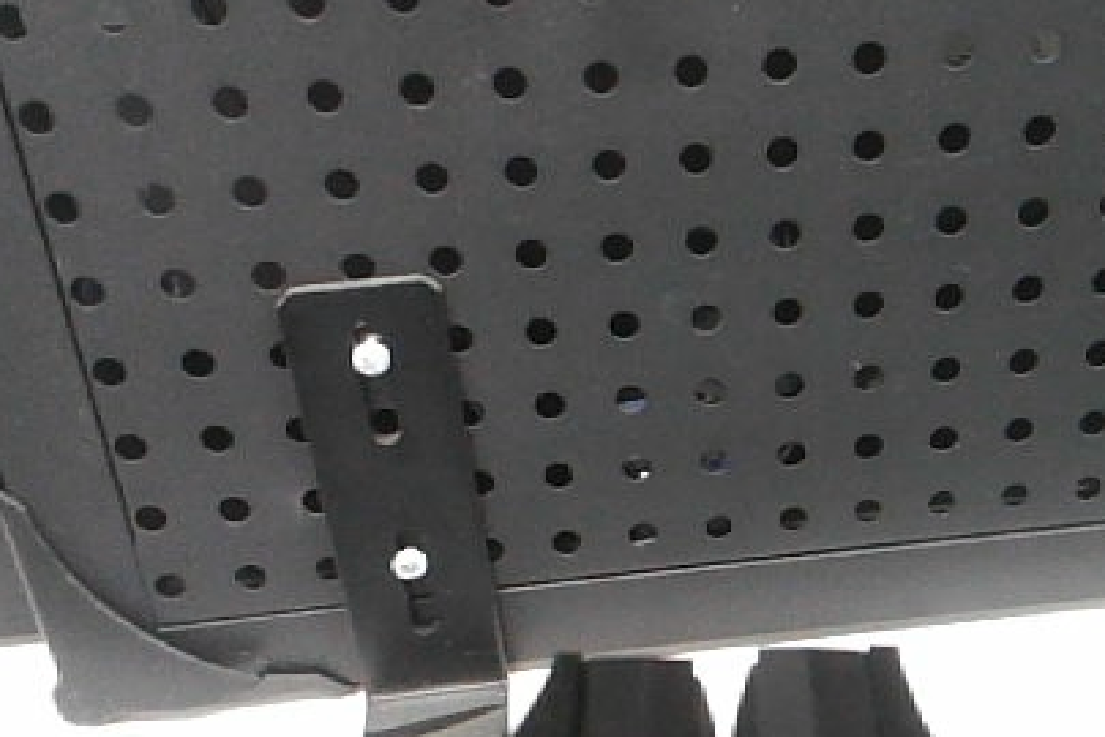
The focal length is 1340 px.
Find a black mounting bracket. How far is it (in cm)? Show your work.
Location: (394, 489)
Edges: (320, 499), (476, 469)
Size in the image = √((476 − 320)² + (499 − 469)²) = 159 px
True size ≈ 3.1 cm
Depth = focal length × true size ÷ size in the image = 1340 × 3.1 ÷ 159 = 26.1 cm
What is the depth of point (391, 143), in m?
0.236
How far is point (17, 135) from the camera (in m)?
0.228
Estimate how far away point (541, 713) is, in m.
0.098
